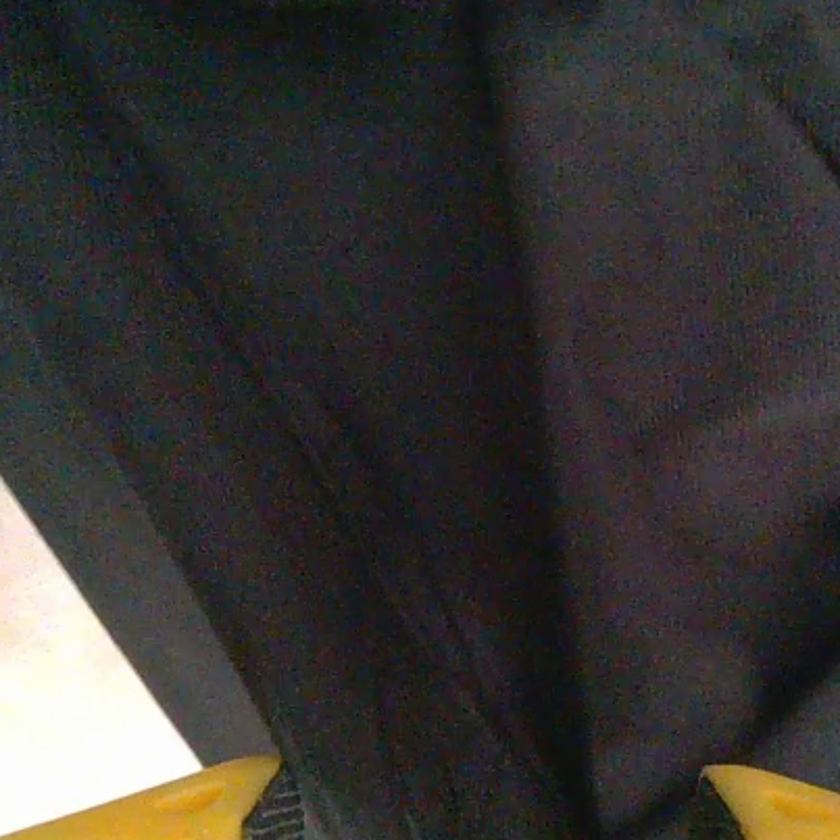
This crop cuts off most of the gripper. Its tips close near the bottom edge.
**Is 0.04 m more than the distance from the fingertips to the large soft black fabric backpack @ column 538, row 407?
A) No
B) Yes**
A

